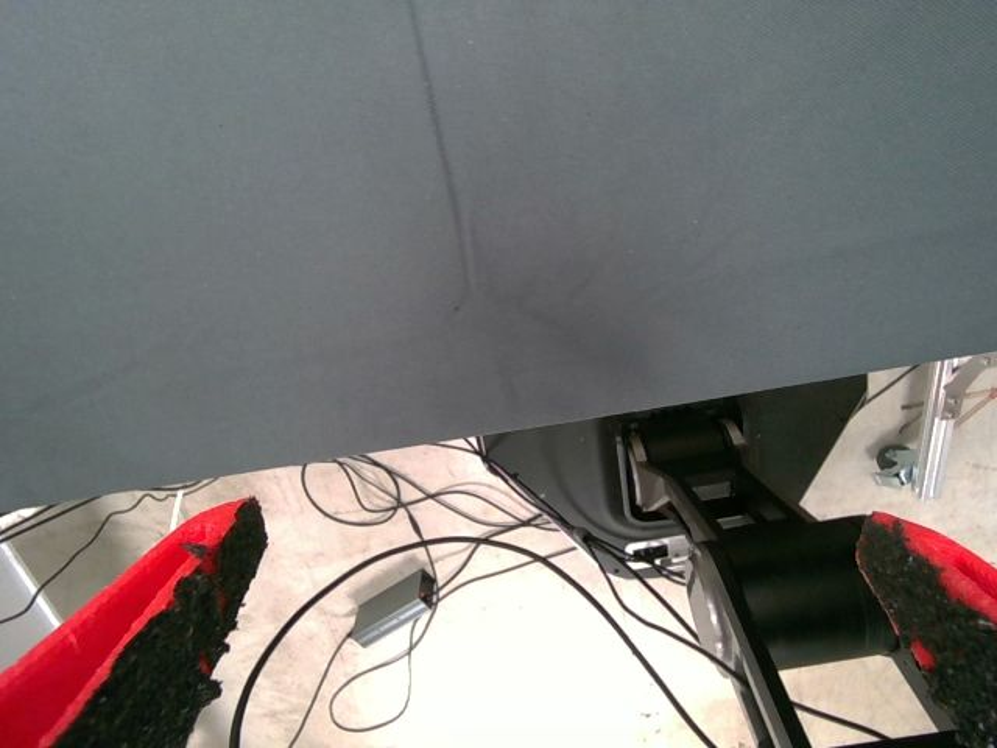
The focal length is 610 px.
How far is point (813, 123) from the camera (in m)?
0.249
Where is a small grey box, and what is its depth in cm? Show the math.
Location: (407, 600)
Opposite edges: (382, 590), (402, 624)
Apparent span = sqrt((402 - 382)**2 + (624 - 590)**2) = 39 px
Real span ~ 10.5 cm
Distance = focal length * real span / apparent span = 610 * 10.5 / 39 = 164.2 cm
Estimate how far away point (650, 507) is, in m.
1.064
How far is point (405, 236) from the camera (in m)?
0.263
